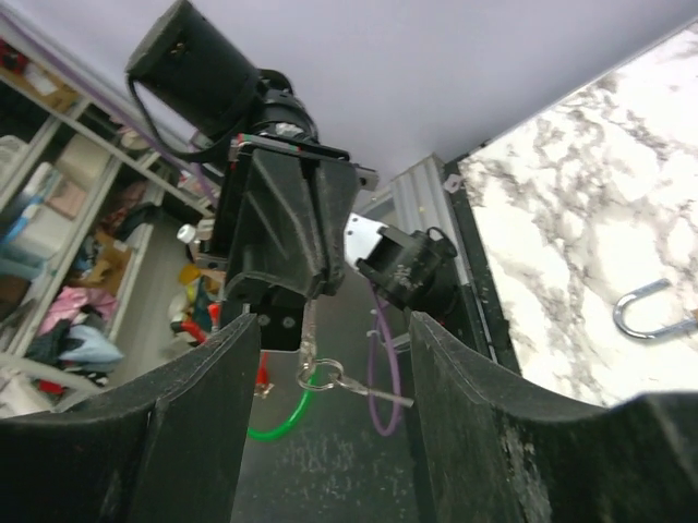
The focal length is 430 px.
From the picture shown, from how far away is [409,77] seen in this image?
2.090 feet

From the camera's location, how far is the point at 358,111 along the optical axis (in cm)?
67.8

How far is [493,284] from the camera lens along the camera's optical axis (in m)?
0.549

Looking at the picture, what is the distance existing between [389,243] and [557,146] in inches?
11.52

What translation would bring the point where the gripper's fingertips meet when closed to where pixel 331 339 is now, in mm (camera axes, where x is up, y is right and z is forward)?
(-101, -27, 536)

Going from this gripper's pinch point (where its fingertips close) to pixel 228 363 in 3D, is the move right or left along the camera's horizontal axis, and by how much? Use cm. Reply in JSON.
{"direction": "left", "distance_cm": 2.5}

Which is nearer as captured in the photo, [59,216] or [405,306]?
[405,306]

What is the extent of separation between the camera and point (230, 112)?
0.260 metres

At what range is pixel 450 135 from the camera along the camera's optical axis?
71.9 centimetres

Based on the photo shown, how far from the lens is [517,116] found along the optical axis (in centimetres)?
69.1

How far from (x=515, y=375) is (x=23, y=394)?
43.35 inches

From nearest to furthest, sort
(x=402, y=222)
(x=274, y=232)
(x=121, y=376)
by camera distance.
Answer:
(x=274, y=232) → (x=402, y=222) → (x=121, y=376)

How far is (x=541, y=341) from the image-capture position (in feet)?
1.545

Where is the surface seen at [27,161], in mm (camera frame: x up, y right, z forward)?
(484, -1536, 2004)

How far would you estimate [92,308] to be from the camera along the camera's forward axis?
6.174ft

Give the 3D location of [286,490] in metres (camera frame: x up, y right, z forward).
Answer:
(-0.319, -0.092, 0.597)

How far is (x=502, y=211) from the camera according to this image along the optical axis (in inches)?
23.33

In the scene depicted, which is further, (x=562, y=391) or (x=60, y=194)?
(x=60, y=194)

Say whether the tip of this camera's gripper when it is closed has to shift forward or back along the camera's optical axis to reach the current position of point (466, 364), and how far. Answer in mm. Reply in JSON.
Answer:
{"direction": "back", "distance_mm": 56}

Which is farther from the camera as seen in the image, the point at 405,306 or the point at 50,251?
the point at 50,251

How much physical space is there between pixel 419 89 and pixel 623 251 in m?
0.370

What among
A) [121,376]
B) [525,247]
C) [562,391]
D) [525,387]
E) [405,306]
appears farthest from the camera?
[121,376]

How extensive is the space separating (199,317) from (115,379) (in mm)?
512

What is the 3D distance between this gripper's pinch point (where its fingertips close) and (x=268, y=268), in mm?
73

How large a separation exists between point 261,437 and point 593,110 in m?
0.681

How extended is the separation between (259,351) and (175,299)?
8.593 feet

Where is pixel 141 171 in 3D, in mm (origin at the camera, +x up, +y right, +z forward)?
(507, -1158, 2338)
